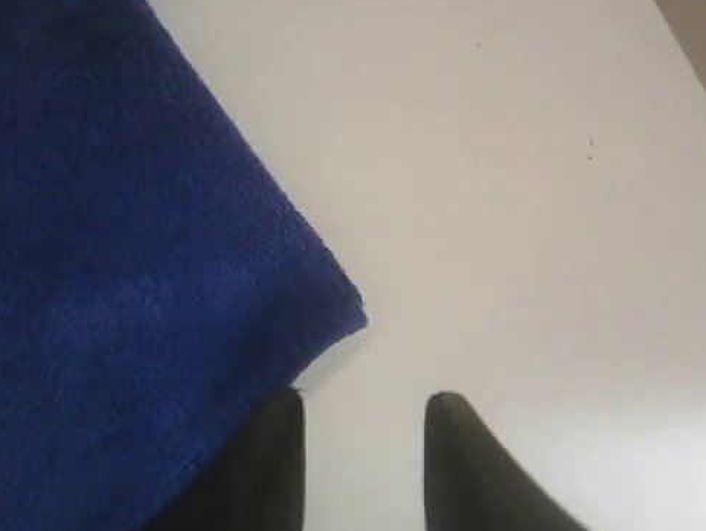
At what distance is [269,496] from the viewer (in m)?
0.08

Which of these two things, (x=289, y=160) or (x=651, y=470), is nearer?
(x=289, y=160)

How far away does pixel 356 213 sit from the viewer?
219 millimetres

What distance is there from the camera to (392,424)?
0.689ft

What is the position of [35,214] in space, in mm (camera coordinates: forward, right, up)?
(163, -71, 11)

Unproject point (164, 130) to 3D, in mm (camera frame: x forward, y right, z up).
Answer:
(181, -47, 34)

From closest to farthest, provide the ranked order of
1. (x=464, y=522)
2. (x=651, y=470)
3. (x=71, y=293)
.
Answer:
(x=464, y=522), (x=71, y=293), (x=651, y=470)

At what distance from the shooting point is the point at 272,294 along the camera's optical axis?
0.19 metres

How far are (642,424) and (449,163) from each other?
0.12m

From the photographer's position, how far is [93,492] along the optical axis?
6.15 inches

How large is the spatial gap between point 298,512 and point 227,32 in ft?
0.49

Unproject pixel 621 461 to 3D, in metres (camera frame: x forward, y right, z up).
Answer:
(0.252, 0.094, -0.068)

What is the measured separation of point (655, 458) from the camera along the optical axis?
261 mm

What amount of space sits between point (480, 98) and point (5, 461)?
189mm

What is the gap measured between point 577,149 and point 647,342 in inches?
3.11

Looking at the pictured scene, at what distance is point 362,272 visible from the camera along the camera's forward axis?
0.21 meters

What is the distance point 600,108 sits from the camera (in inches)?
11.54

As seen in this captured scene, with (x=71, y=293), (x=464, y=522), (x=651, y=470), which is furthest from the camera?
(x=651, y=470)

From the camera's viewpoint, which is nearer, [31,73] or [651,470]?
[31,73]

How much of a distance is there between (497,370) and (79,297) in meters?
0.13

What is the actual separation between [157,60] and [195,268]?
5.4 cm

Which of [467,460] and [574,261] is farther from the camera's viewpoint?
[574,261]

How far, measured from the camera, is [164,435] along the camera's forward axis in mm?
167
